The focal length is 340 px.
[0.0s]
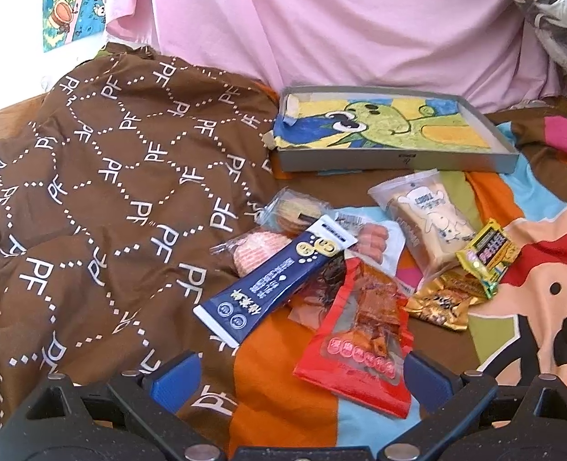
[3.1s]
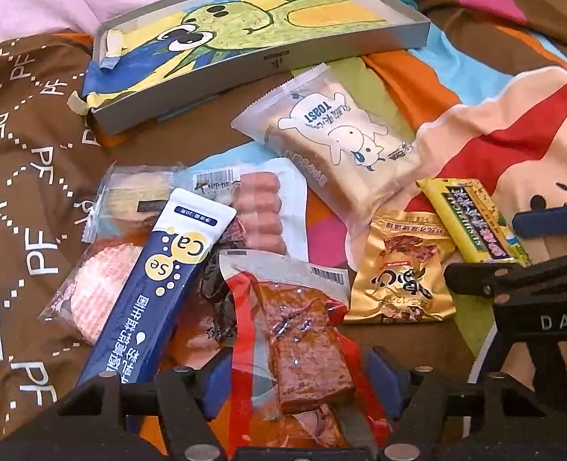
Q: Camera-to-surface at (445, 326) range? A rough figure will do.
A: 7 inches
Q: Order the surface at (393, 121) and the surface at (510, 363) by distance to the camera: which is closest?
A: the surface at (510, 363)
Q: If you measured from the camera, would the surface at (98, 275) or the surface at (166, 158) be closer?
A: the surface at (98, 275)
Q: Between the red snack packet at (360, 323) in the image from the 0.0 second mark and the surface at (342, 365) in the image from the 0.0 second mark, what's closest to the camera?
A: the surface at (342, 365) in the image from the 0.0 second mark
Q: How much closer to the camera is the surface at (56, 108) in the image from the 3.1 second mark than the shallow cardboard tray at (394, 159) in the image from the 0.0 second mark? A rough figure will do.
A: 7 inches
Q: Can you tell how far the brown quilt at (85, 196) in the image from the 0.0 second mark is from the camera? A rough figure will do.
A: 13 inches
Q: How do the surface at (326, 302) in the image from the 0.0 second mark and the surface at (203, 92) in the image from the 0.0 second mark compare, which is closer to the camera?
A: the surface at (326, 302) in the image from the 0.0 second mark
